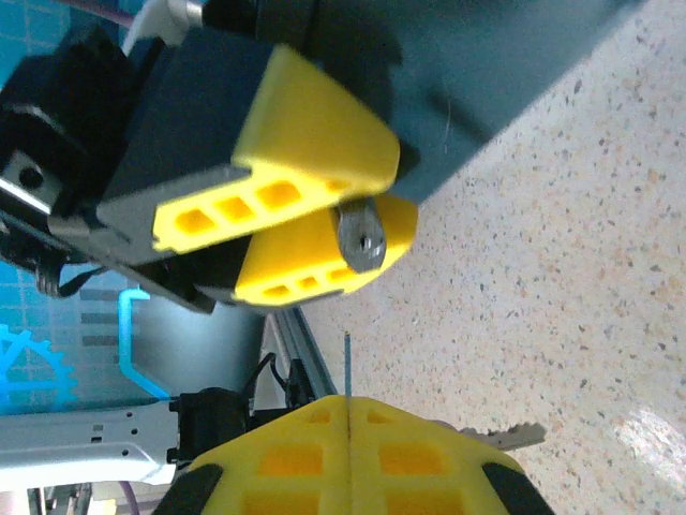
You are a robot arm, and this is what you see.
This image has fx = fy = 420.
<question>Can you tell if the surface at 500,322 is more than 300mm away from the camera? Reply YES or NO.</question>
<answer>NO</answer>
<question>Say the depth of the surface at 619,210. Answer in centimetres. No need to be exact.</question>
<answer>The camera is 16cm from the surface at 619,210.</answer>
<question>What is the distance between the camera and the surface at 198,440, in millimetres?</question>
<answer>Maybe 392mm.</answer>
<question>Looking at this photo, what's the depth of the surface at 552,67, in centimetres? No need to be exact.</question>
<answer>I'd say 9cm.</answer>
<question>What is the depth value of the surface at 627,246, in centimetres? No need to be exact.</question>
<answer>The depth is 15cm.</answer>
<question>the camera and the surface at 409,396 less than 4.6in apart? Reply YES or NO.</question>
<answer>NO</answer>
